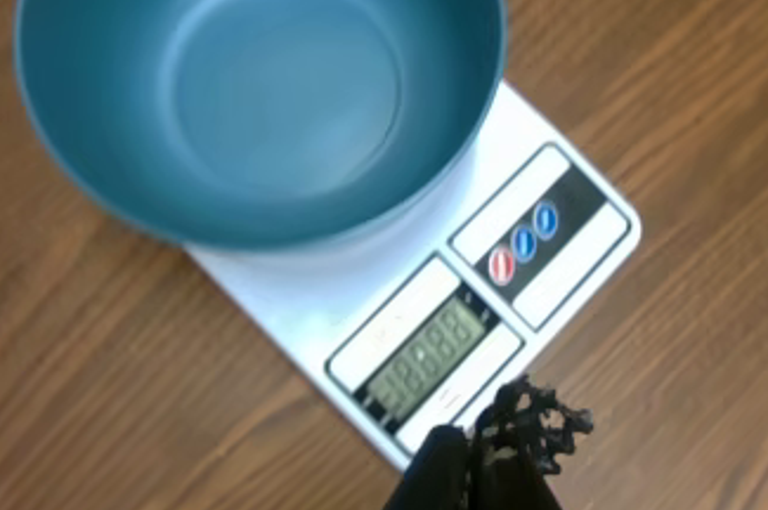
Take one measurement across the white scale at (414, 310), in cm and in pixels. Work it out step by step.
Real size ≈ 15.2 cm
Edge pixels: (297, 366), (551, 125)
Apparent size = √((551 - 297)² + (366 - 125)²) = 350 px
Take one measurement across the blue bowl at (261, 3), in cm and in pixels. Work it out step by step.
Real size ≈ 16.5 cm
Edge pixels: (17, 31), (504, 31)
Apparent size = 504 - 17 = 487 px
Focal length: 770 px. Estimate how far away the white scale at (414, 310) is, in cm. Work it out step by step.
Depth = focal length × real size / apparent size = 770 × 15.2 / 350 = 33.4 cm
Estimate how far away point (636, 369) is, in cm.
34.6
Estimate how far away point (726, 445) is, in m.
0.34
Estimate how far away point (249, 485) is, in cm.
31.7
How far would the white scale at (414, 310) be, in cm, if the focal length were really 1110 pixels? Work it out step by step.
Depth = focal length × real size / apparent size = 1110 × 15.2 / 350 = 48.2 cm
